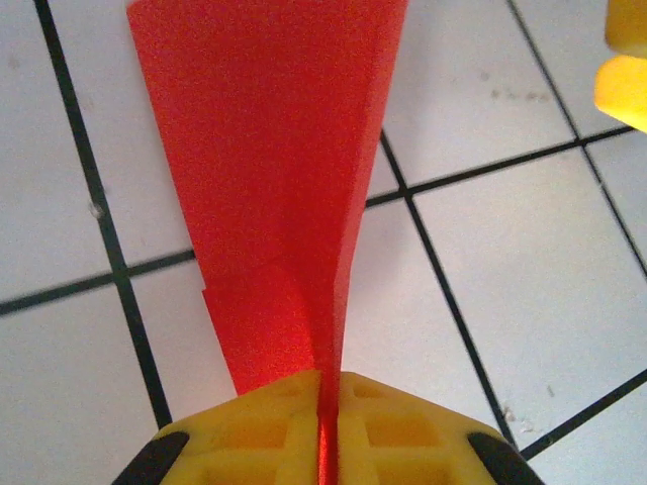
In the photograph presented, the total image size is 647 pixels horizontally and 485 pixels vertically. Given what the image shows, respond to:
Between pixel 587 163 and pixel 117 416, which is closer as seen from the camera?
pixel 117 416

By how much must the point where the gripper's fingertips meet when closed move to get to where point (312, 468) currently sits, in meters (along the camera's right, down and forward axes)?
(-0.003, -0.002, -0.037)

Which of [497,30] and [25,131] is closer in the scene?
[25,131]

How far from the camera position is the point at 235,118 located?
13.1cm

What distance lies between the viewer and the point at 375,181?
0.482 feet

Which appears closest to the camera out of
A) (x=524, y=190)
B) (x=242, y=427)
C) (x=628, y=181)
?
(x=242, y=427)

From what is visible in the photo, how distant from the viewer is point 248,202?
12.7 centimetres

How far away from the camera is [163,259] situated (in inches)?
4.67

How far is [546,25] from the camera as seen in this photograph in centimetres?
19.9

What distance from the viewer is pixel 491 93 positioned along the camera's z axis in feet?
0.577

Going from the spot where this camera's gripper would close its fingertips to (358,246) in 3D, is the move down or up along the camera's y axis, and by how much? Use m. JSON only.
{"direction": "up", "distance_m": 0.034}

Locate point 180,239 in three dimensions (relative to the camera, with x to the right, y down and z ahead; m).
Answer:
(-0.043, -0.002, 0.122)

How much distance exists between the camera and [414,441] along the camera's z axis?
2.85 inches

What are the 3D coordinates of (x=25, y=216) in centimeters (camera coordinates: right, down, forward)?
(-8.3, -0.8, 11.1)

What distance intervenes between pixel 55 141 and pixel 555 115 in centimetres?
20.2

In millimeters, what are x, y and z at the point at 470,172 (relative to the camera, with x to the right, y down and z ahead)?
(60, -29, 161)

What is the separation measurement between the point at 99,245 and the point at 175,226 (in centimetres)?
2.1

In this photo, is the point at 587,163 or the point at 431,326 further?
the point at 587,163

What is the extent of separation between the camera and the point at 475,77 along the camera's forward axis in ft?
0.576

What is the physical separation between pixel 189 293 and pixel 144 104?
2.51 inches

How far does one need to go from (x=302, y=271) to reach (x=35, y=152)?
86 millimetres

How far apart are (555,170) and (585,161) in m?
0.020

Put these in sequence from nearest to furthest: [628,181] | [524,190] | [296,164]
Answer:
[296,164]
[524,190]
[628,181]

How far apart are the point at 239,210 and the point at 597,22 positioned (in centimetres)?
22.2

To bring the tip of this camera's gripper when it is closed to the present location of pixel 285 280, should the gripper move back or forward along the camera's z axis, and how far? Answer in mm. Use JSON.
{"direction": "forward", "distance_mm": 29}

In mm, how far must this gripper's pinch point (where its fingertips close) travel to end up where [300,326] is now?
27

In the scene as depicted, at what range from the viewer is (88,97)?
0.124 m
